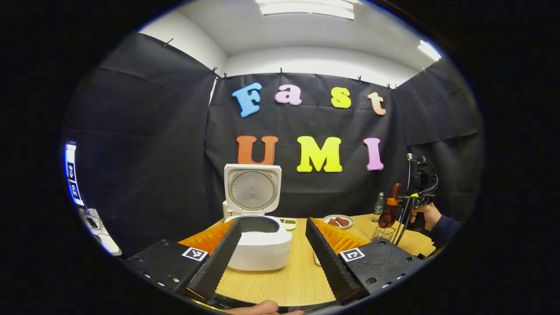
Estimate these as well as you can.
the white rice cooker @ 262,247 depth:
27.5 centimeters.
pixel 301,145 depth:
97.5 centimeters.
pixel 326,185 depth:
93.3 centimeters.
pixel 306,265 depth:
35.2 centimeters.
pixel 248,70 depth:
108.3 centimeters.
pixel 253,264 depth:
27.0 centimeters.
